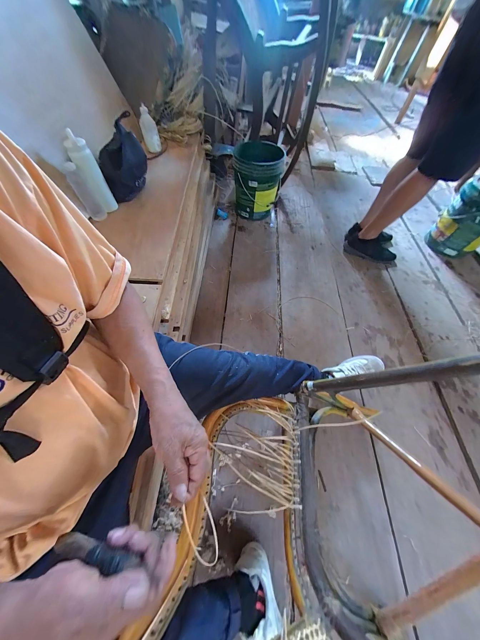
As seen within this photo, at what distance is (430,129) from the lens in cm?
80.6

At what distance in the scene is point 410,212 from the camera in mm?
1540

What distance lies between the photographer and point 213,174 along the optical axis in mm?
1417

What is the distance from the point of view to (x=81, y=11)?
1.04 metres

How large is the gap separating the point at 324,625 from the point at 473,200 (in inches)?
68.51

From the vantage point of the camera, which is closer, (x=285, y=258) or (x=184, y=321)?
(x=184, y=321)

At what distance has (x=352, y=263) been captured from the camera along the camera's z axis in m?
1.20

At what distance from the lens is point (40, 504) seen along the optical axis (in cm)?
22.7

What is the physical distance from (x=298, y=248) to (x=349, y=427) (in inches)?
37.60

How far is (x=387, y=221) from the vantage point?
1.03 m

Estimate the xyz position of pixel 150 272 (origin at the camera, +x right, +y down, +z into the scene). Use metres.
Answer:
(-0.305, -0.163, 0.691)

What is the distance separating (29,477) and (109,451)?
3.42 inches

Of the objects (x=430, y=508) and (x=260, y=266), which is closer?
(x=430, y=508)

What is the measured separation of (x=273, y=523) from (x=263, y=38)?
1.96m

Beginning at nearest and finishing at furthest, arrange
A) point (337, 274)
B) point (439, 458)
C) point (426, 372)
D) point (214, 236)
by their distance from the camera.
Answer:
1. point (426, 372)
2. point (439, 458)
3. point (337, 274)
4. point (214, 236)

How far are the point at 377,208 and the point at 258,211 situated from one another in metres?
0.65

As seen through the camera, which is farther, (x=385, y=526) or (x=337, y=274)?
(x=337, y=274)

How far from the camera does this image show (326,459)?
707 mm

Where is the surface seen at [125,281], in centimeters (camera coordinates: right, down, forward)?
(-18.2, -6.1, 32.0)

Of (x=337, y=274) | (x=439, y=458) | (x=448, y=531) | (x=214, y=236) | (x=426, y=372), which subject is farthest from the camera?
(x=214, y=236)

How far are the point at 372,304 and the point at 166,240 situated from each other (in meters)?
1.05

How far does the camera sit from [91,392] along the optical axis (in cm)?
26.9

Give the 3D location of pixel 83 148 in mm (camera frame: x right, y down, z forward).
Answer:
(-516, -565, 665)
